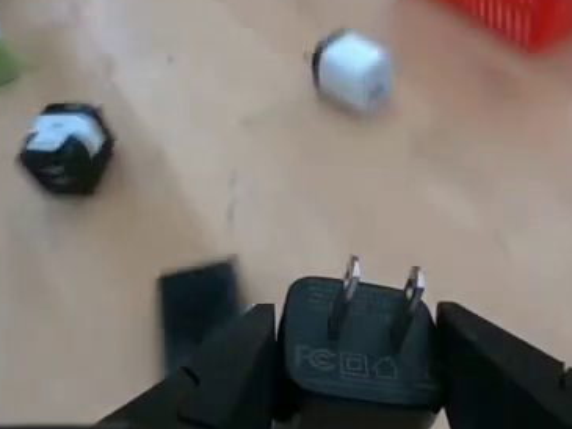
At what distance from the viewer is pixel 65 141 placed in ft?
0.82

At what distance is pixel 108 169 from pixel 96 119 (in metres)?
0.03

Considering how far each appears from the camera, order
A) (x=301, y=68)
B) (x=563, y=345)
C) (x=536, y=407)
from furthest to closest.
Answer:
(x=301, y=68), (x=563, y=345), (x=536, y=407)

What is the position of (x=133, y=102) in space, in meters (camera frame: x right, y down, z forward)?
(-0.092, -0.068, 0.314)

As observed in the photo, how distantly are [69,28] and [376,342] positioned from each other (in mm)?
368

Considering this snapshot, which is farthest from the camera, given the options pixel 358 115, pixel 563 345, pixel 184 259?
pixel 358 115

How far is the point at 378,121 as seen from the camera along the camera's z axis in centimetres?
27.3

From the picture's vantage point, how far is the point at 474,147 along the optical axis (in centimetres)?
25.1

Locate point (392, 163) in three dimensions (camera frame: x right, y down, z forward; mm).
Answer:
(53, -25, 253)

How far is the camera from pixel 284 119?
28.5 cm

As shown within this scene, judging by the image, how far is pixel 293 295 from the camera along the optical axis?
0.11 meters

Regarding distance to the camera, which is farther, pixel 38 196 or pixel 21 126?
pixel 21 126

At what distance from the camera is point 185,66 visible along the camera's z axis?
329 millimetres

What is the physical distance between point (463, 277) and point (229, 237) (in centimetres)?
10.6

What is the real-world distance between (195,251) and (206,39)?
171mm

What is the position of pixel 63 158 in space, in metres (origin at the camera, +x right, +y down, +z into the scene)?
(-0.107, -0.027, 0.250)

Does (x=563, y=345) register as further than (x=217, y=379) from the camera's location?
Yes

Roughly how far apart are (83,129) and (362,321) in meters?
0.21

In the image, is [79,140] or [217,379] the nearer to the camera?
[217,379]

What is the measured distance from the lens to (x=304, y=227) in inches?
9.32

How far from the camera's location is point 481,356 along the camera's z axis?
7.6 centimetres

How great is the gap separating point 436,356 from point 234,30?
29.9 centimetres

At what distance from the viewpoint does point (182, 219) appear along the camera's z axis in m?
0.25
